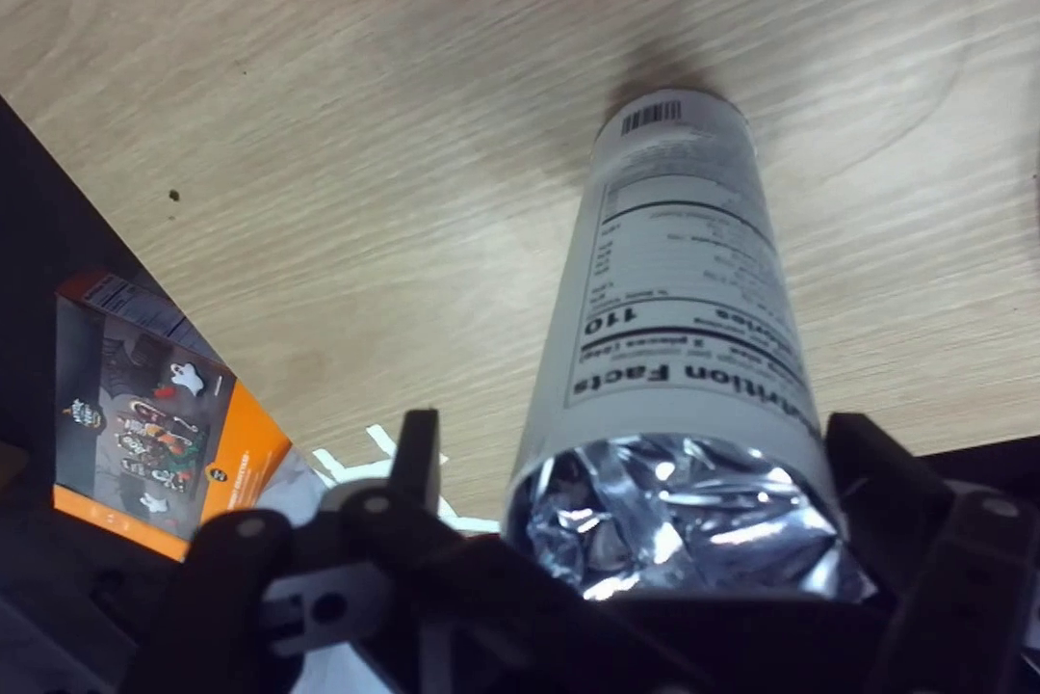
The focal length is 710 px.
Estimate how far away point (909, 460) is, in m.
0.133
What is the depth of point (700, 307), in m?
0.159
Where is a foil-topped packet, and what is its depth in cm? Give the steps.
Location: (656, 512)
Edge pixels: (508, 516), (830, 517)
Span in pixels = sqrt((830 - 508)^2 + (517 - 516)^2) = 322 px
Real span: about 6.0 cm
Distance = focal length * real span / span in pixels = 710 * 6.0 / 322 = 13.2 cm
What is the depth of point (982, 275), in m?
0.291
